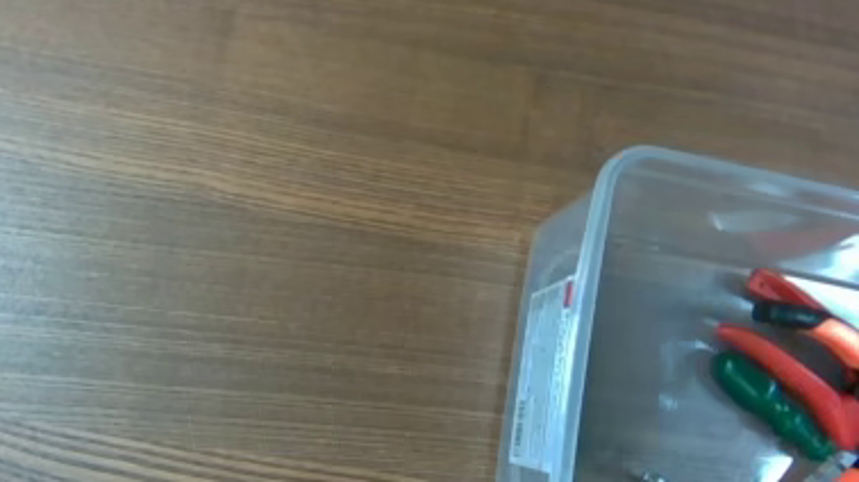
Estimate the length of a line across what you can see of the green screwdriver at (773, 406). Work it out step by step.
Real span ~ 7.7 cm
Edges: (714, 355), (829, 455)
Span in the image = sqrt((829 - 714)**2 + (455 - 355)**2) = 152 px
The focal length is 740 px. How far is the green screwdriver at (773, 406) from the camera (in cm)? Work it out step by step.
Distance = focal length * real span / span in the image = 740 * 7.7 / 152 = 37.5 cm
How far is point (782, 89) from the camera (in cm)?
41.1
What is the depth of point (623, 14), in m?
0.41
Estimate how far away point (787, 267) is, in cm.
39.8
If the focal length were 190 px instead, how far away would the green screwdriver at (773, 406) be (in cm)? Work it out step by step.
Distance = focal length * real span / span in the image = 190 * 7.7 / 152 = 9.6 cm
